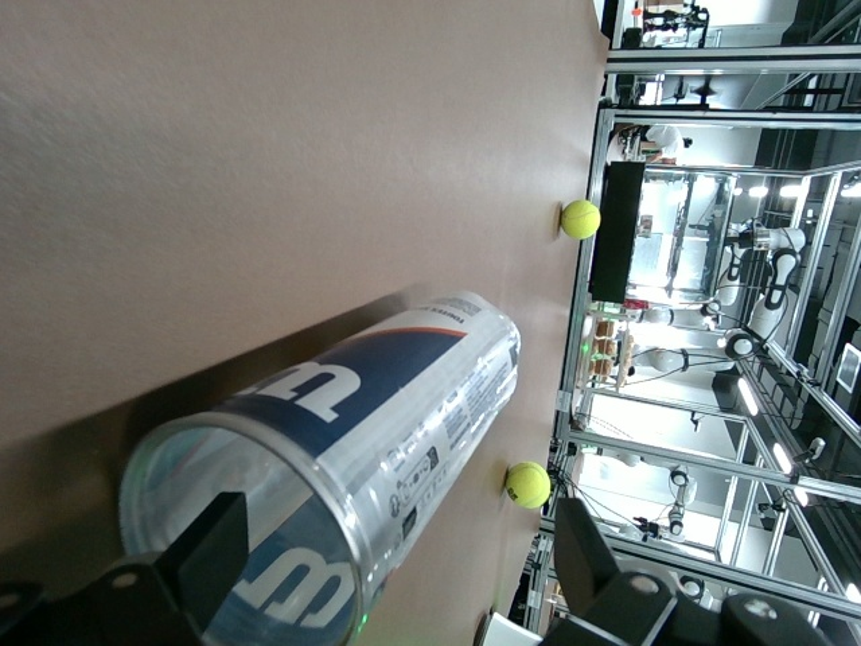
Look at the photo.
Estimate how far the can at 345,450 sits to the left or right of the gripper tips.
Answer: Left by 1.4cm
